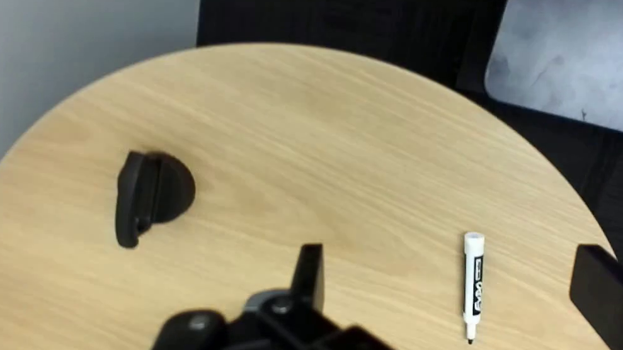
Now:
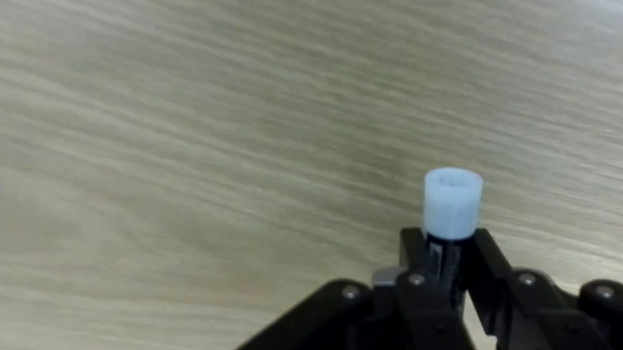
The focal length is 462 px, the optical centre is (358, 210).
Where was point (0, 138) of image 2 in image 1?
[258, 165]
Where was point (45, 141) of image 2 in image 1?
[276, 169]
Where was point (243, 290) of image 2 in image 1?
[342, 249]
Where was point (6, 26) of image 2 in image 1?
[278, 123]
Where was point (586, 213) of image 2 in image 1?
[504, 236]
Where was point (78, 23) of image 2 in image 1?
[307, 126]
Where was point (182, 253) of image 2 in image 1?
[319, 227]
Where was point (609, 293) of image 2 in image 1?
on the gripper
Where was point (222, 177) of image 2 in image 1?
[347, 196]
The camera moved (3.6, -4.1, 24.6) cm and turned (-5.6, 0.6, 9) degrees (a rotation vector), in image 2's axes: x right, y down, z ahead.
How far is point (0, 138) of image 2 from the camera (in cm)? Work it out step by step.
Match in image 1: (258, 165)
Lens distortion: small
Without the rotation = (258, 165) rotated by (5.6, -0.6, -9) degrees = (242, 136)
Parallax in x = 242 - 0 = 242 px
Pixels from centre = 242 - 358 = -116 px
Depth = (focal length · move right - pixels from centre · move ahead) / parallax = (462 · 3.6 - (-116) · 24.6) / 242 = (1663.2 - (-2853.6)) / 242 = 4516.8 / 242 = 18.7 cm
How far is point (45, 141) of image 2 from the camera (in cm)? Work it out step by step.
Match in image 1: (276, 169)
Lens distortion: small
Without the rotation = (276, 169) rotated by (5.6, -0.6, -9) degrees = (261, 137)
Parallax in x = 261 - 45 = 216 px
Pixels from centre = 261 - 358 = -97 px
Depth = (focal length · move right - pixels from centre · move ahead) / parallax = (462 · 3.6 - (-97) · 24.6) / 216 = (1663.2 - (-2386.2)) / 216 = 4049.4 / 216 = 18.7 cm
